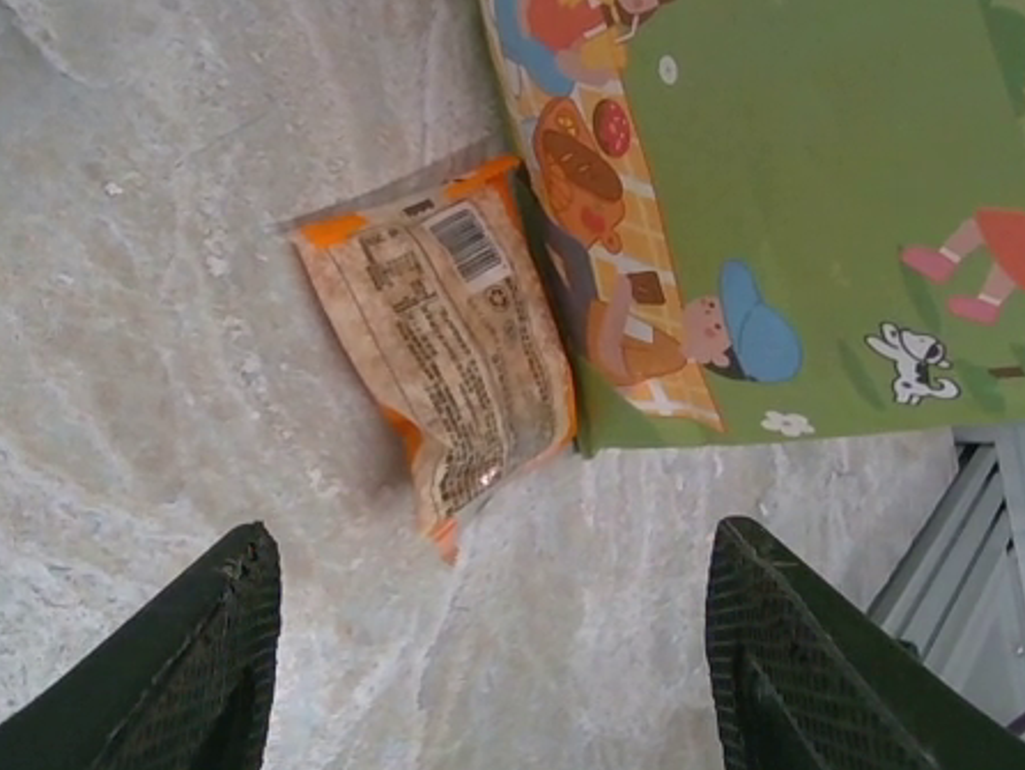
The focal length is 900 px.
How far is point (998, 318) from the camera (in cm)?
18.5
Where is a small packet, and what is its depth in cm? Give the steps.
Pixel: (426, 281)
Edge pixels: (405, 198), (518, 470)
Span in the image = sqrt((518 - 405)**2 + (470 - 198)**2) = 295 px
Actual span ~ 8.1 cm
Depth = focal length * actual span / span in the image = 900 * 8.1 / 295 = 24.7 cm
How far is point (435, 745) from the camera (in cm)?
24.7
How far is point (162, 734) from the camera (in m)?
0.06
